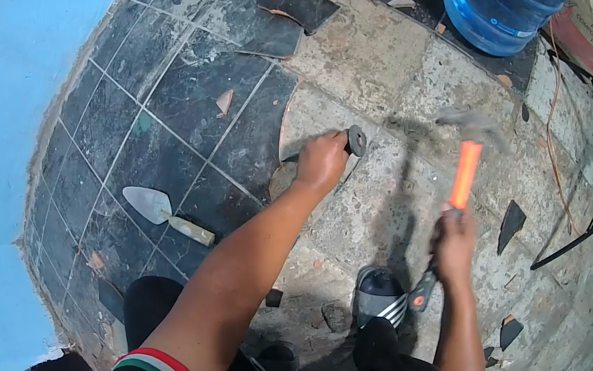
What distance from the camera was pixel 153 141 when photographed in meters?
0.712

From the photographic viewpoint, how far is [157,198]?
0.687 m

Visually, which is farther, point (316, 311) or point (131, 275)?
point (131, 275)

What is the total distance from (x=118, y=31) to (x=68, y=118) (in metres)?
0.430

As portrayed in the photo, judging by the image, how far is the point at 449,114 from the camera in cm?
38.8

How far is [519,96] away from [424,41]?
0.306m

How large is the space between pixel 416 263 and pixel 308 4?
69.7 centimetres

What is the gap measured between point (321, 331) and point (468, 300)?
1.270 feet

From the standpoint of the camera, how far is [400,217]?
1.914 feet

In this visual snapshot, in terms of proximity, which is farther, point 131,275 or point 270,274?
point 131,275

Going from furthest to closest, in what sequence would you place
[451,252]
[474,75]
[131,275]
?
[131,275] → [474,75] → [451,252]

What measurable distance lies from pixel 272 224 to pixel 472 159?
33.2cm

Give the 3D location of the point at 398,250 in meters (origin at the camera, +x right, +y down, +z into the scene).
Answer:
(0.236, 0.149, 0.584)

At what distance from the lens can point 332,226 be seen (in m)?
0.615

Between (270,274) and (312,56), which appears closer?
(270,274)

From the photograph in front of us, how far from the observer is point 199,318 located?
0.796ft

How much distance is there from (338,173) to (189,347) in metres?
0.359

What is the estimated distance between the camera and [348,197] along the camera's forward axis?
0.605 meters

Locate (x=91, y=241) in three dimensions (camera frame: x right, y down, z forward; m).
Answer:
(-0.727, 0.222, 0.766)

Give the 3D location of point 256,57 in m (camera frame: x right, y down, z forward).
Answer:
(-0.099, -0.332, 0.650)

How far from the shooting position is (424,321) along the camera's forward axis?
0.566 meters

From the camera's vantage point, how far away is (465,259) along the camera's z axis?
348 mm

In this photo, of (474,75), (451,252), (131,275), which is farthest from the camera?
(131,275)
